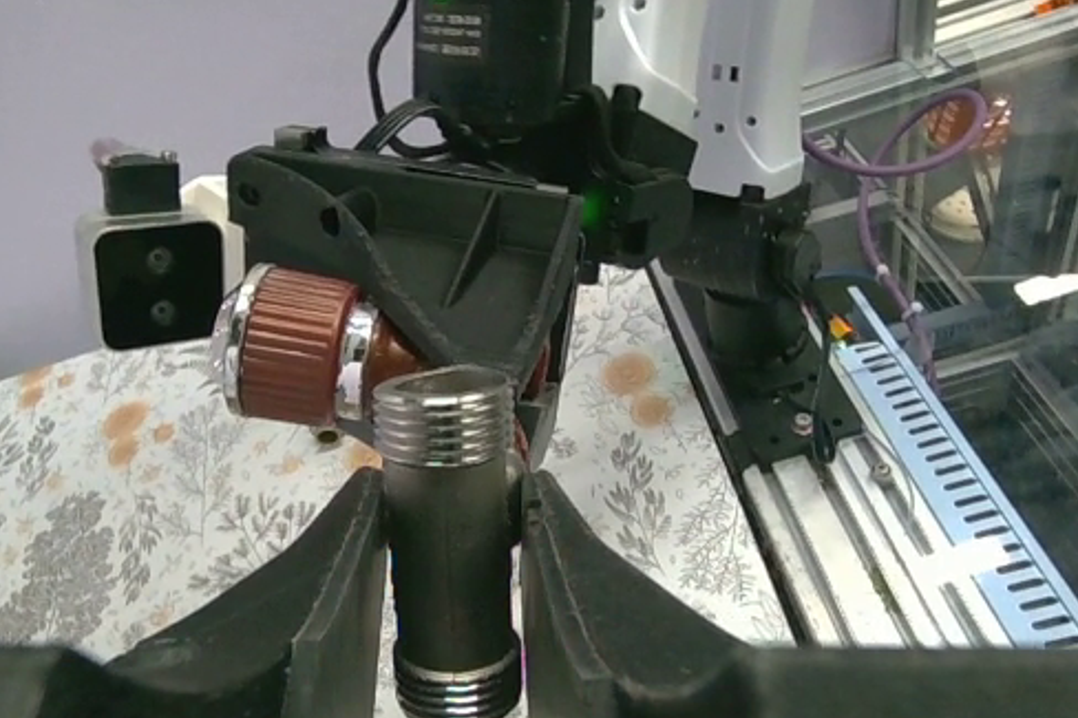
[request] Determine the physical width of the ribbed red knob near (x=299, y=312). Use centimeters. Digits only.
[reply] 2.3
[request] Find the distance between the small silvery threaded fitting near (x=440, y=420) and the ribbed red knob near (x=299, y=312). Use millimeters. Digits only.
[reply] 90
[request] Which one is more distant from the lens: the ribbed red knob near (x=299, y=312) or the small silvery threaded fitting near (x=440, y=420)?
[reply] ribbed red knob
